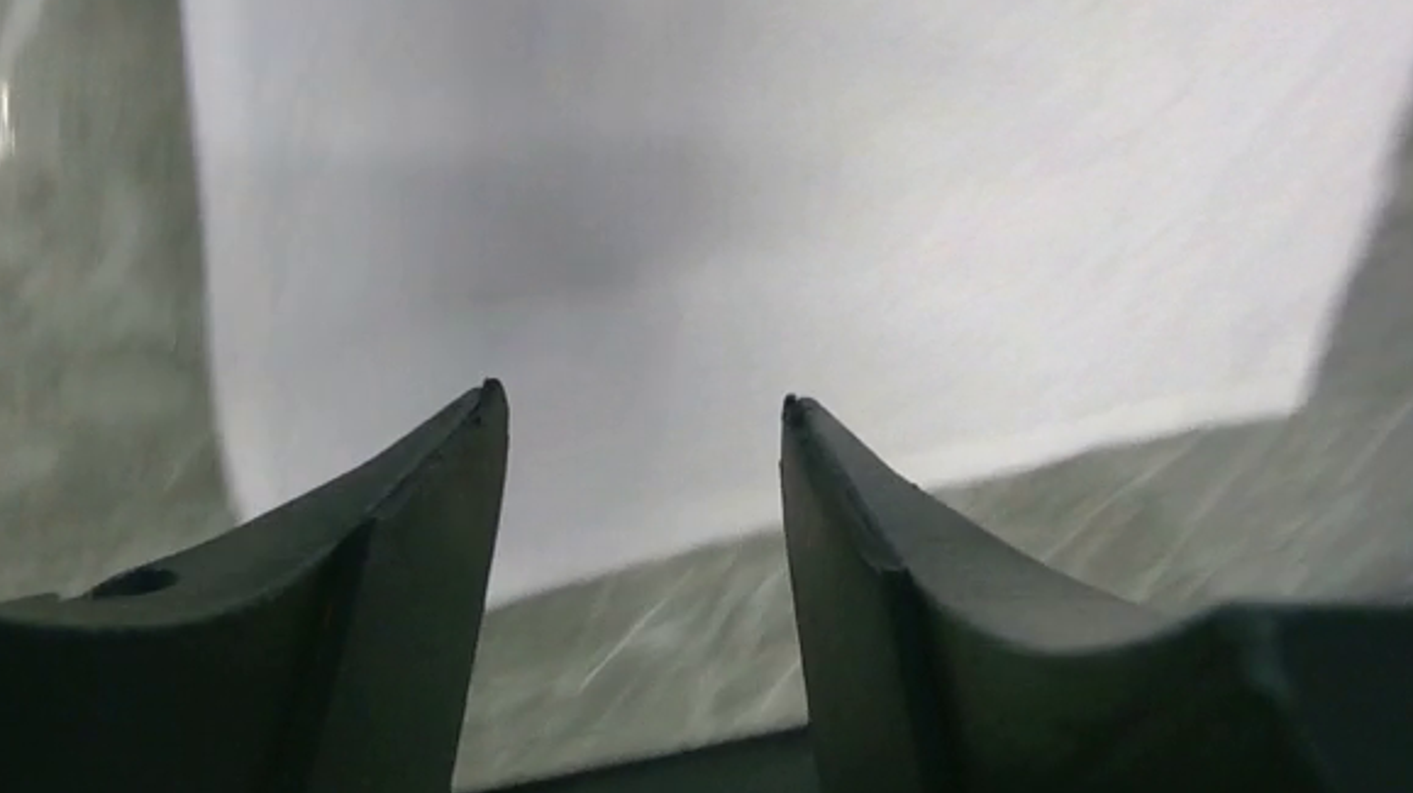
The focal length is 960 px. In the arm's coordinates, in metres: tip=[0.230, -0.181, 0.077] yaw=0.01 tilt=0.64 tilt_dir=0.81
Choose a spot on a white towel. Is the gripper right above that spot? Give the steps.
White towel: pixel (931, 71)
Spot straight below the gripper: (510, 259)
Error right in the picture ≈ 0.104 m
Error up in the picture ≈ 0.032 m
Picture right, in the arm's axes = (cos(yaw), sin(yaw)) = (cos(0.01), sin(0.01)) = (1.000, 0.010)
Picture up, in the arm's axes = (-sin(yaw), cos(yaw)) = (-0.010, 1.000)
Move = error right × picture right + error up × picture up = 0.104 × (1.000, 0.010) + 0.032 × (-0.010, 1.000) = (0.104, 0.033) m
New position = tip + move = (0.230, -0.181) + (0.104, 0.033) = (0.334, -0.148) m
Length of the move = √(0.104² + 0.033²) = 0.109 m
Lined up (within 0.02 m)? 0.109 ≥ 0.02, so no
